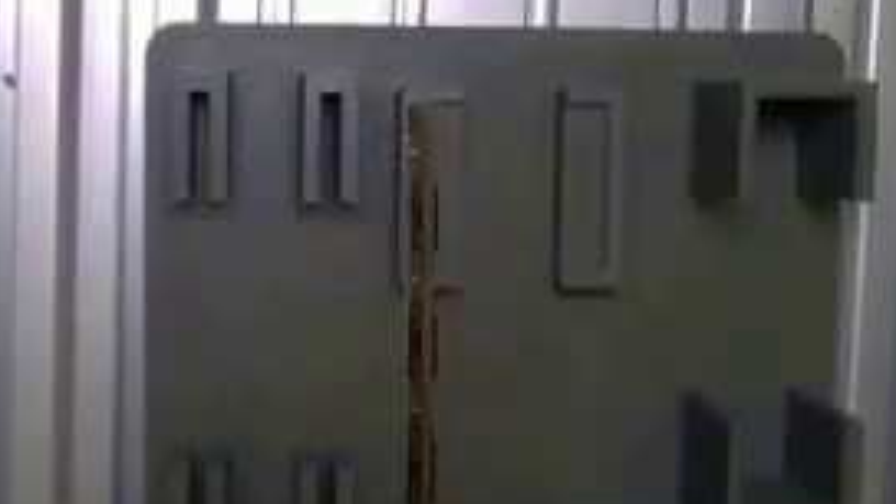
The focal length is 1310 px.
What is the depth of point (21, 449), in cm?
38.4
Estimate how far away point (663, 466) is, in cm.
38.8
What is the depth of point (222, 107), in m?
0.356
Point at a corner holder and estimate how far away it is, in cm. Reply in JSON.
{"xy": [808, 499], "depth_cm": 37.0}
